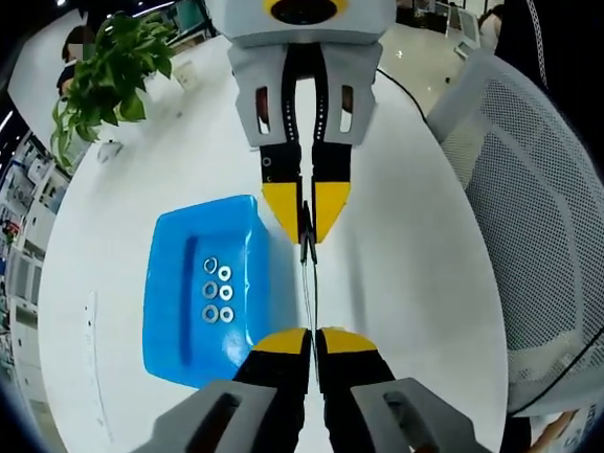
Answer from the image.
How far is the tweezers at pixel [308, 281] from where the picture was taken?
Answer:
20.3 centimetres
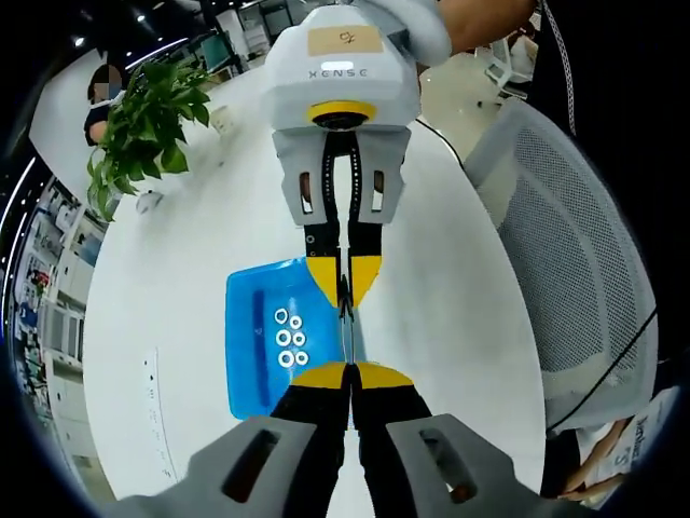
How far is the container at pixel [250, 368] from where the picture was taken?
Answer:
22.7 centimetres
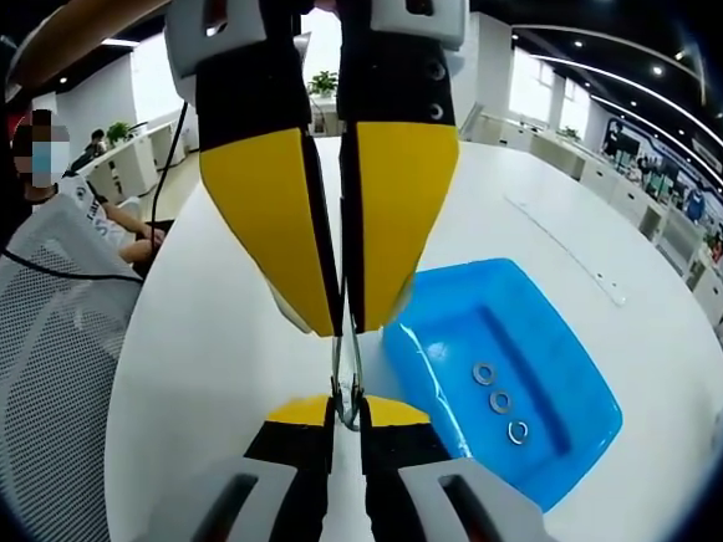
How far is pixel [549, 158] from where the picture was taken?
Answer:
218.3 centimetres
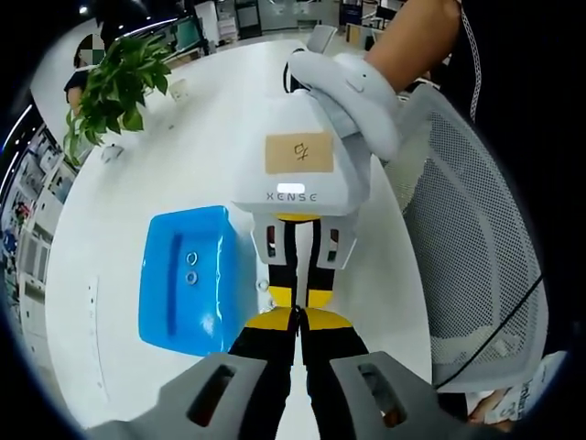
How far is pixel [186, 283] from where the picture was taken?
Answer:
22.0 centimetres
